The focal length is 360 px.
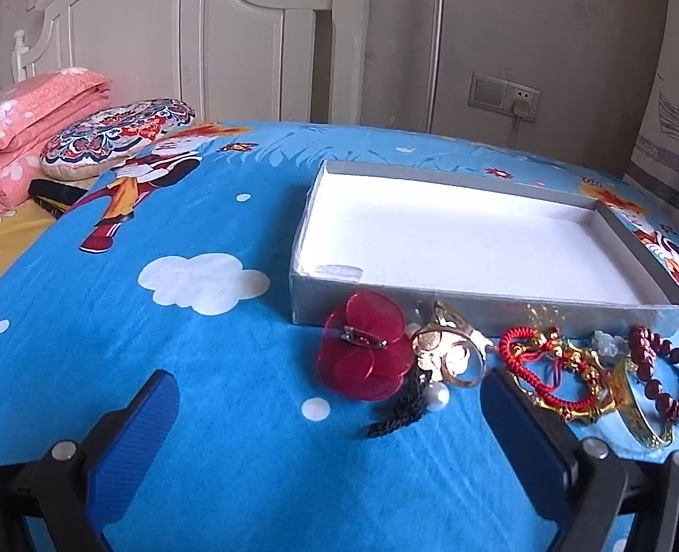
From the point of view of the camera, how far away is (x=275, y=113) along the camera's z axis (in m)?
0.867

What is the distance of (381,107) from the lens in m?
0.838

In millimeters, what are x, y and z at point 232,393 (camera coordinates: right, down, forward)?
(-49, 54, 157)

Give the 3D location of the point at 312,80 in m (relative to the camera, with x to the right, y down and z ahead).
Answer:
(-0.063, -0.482, 0.806)

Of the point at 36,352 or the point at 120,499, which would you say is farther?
the point at 36,352

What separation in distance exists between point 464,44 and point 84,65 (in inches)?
47.98

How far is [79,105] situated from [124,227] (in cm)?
94.3

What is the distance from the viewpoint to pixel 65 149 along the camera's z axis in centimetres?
52.8

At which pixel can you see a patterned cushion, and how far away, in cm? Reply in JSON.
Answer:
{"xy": [119, 136], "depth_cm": 55.9}

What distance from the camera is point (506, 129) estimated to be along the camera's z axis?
0.782 metres

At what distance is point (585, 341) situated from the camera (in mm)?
192

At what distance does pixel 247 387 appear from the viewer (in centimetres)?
16.0

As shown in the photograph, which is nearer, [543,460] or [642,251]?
[543,460]

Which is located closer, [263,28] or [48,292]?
[48,292]

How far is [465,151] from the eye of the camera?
1.576 ft

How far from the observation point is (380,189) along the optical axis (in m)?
0.313

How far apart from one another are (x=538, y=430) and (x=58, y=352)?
224 millimetres

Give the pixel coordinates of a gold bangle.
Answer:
(639,414)

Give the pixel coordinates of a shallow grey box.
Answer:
[645, 260]

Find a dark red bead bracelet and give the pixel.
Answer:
(669,373)

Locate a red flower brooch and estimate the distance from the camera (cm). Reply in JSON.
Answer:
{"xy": [364, 349], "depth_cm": 15.4}

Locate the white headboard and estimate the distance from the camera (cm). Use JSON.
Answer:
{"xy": [190, 12], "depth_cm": 74.0}

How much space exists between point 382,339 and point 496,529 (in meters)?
0.096
